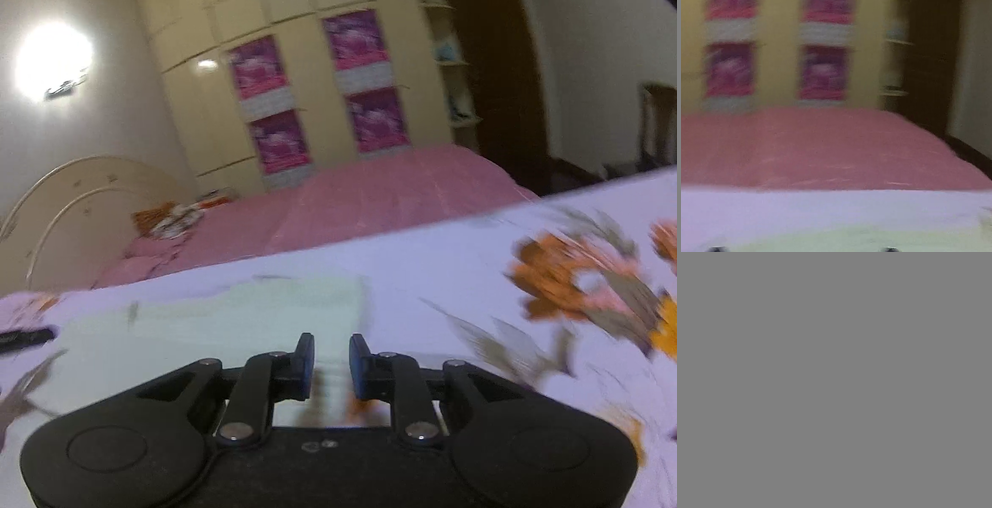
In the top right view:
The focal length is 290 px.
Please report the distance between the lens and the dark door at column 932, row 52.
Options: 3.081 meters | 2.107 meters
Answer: 3.081 meters
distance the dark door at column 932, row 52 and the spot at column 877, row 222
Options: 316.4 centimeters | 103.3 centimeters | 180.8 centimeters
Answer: 316.4 centimeters
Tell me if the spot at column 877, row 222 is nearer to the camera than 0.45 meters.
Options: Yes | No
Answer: Yes
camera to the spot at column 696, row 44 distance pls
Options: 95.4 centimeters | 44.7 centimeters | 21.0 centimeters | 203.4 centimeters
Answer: 203.4 centimeters
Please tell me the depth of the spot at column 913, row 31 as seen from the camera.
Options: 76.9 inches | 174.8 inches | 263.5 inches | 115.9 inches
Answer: 115.9 inches
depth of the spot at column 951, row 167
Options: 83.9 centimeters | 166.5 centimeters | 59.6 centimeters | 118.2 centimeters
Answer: 118.2 centimeters
